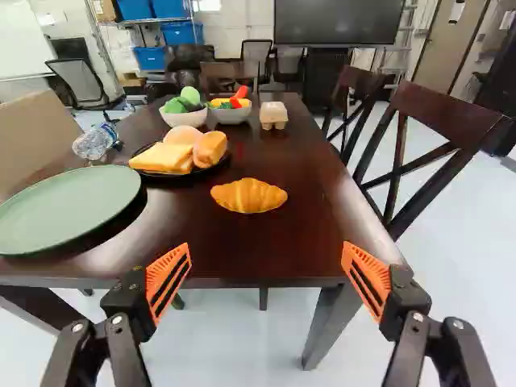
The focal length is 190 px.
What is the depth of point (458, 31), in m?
3.22
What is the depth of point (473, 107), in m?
0.37
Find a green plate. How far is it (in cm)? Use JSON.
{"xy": [54, 211], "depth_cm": 34.9}
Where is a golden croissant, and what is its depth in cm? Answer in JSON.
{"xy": [247, 195], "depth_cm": 33.6}
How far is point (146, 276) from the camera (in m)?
0.12
